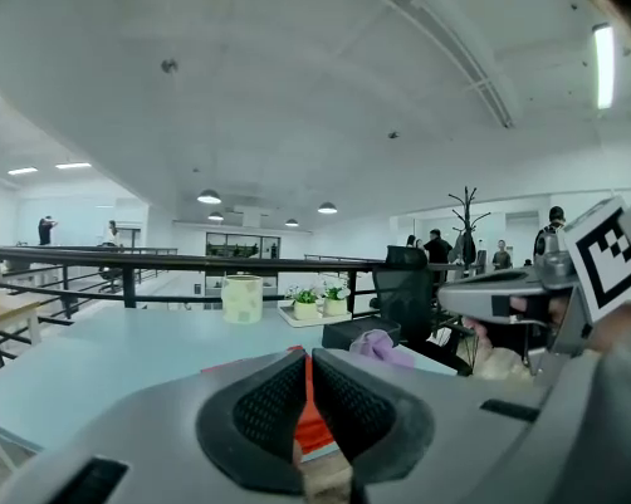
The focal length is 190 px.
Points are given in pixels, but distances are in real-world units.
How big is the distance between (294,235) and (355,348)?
6350 millimetres

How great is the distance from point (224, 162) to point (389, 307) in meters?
4.604

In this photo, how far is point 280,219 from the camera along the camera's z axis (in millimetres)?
6557

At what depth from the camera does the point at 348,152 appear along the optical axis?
391.4 centimetres

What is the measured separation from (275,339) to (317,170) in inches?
184.73

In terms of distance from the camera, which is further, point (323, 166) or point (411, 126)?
point (323, 166)

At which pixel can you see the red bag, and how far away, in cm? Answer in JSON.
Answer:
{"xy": [307, 426], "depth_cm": 24.5}

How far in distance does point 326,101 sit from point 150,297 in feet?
11.069

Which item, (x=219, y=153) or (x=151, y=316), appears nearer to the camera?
(x=151, y=316)

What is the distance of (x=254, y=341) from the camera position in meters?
0.580

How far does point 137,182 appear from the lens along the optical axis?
2.725m

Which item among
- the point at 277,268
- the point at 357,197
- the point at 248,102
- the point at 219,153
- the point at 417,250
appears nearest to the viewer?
the point at 277,268

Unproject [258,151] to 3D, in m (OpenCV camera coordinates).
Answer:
(-1.241, -2.236, 3.807)

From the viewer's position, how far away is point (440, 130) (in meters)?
2.861

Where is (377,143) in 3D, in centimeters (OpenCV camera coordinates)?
(130.1, -223.3, 355.6)

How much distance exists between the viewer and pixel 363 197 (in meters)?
4.921

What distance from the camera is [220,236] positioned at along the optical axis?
5.830 m

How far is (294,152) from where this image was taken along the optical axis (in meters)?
3.953
